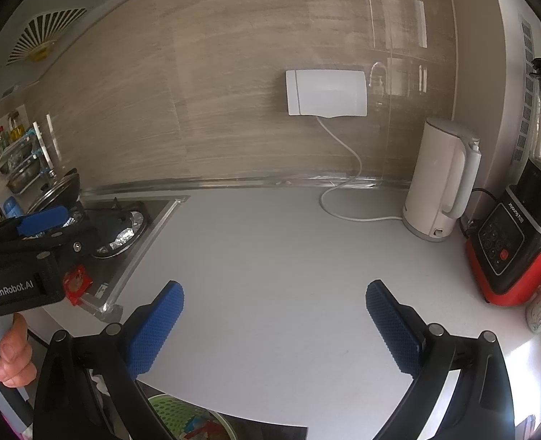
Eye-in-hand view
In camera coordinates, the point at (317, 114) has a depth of 46.3 centimetres.
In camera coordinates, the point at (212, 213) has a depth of 58.7 centimetres.
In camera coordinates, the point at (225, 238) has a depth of 50.4 centimetres.
